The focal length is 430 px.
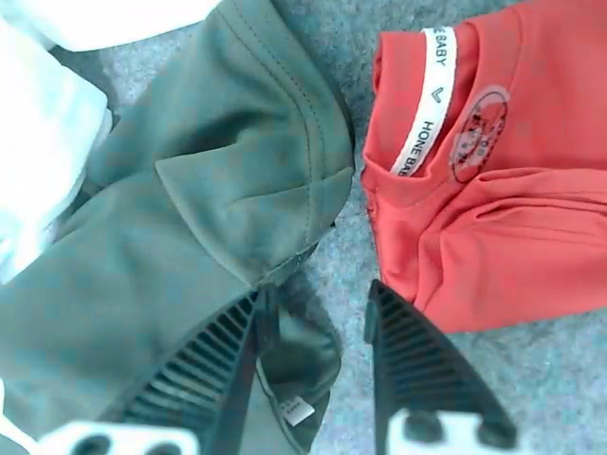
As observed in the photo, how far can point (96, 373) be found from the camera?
140 mm

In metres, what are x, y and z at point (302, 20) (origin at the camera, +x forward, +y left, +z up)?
(0.169, 0.000, 0.082)

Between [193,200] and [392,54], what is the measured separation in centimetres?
8.5

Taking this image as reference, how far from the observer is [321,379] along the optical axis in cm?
20.5

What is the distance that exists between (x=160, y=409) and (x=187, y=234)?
0.071 meters

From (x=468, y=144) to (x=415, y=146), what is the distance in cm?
1.8

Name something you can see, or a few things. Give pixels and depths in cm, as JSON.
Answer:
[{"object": "dark green shirt", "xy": [191, 218], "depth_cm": 14.3}]

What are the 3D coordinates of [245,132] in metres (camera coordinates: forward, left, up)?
(0.168, 0.022, 0.038)

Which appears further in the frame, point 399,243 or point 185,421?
point 399,243

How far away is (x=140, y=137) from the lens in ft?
0.552

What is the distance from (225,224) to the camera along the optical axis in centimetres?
14.6

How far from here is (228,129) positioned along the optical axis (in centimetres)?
16.8

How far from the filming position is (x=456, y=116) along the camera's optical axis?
152mm

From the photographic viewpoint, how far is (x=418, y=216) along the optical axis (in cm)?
16.8

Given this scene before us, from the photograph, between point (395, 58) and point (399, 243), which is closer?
point (395, 58)

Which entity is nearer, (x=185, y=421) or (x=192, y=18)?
(x=185, y=421)

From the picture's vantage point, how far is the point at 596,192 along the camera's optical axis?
7.00 inches

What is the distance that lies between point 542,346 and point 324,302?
0.115 metres
